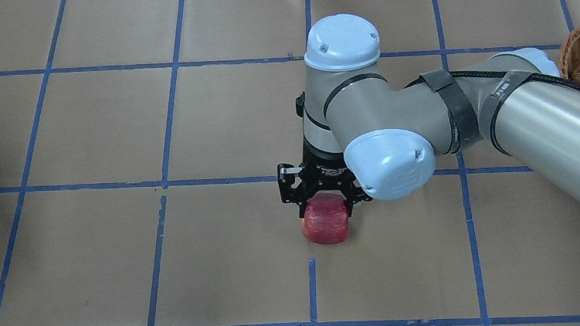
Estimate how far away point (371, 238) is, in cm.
83.4
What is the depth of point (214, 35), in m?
1.012
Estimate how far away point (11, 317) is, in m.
0.813
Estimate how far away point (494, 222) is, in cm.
83.5
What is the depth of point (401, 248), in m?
0.827
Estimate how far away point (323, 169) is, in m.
0.677
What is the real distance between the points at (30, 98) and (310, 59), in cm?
65.7
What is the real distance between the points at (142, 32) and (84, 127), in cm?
22.2
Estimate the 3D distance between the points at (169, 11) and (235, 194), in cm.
41.7
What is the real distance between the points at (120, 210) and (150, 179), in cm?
7.1
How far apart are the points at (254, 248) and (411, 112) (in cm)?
41.1
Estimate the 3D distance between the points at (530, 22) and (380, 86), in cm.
60.4
